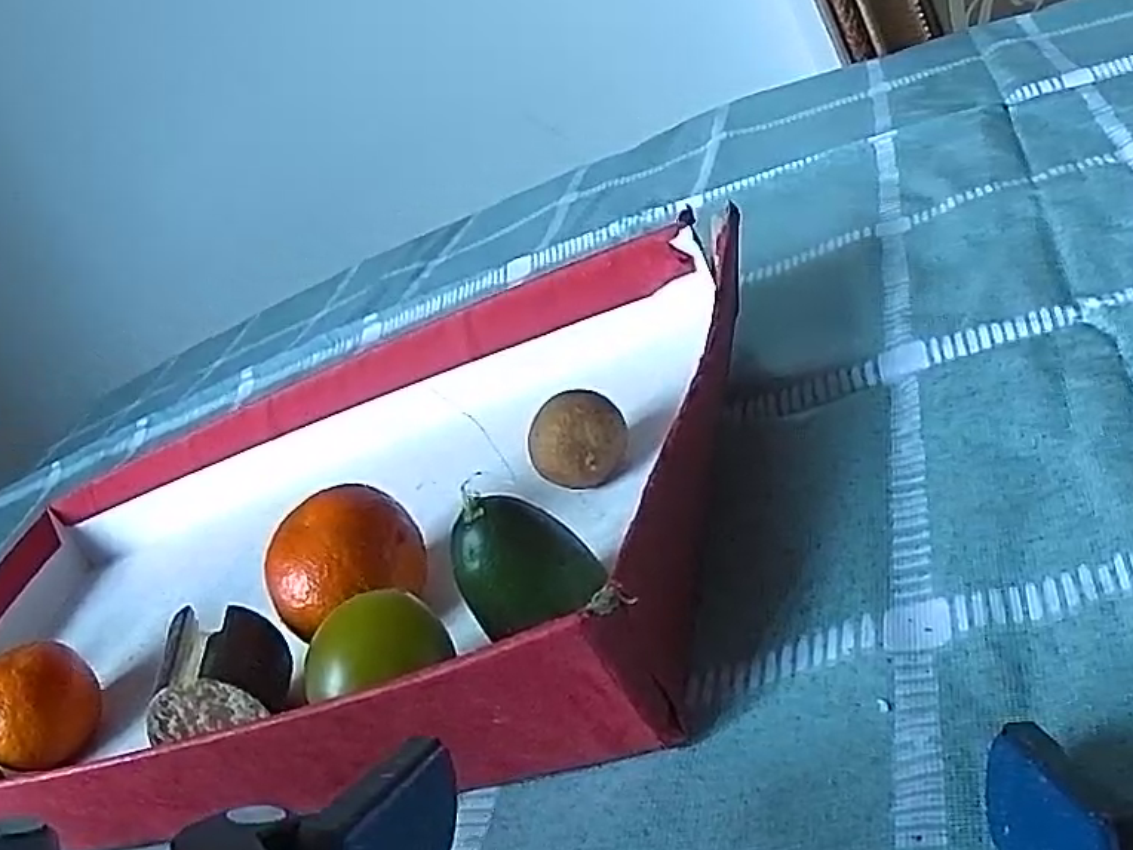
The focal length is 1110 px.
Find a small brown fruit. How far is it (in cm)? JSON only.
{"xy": [573, 435], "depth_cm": 28.9}
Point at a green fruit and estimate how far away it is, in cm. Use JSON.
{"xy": [383, 637], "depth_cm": 22.3}
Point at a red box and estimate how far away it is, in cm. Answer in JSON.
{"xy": [582, 690], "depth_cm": 19.6}
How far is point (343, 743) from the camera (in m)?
0.208
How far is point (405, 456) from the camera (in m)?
0.368
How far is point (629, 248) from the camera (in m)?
0.350
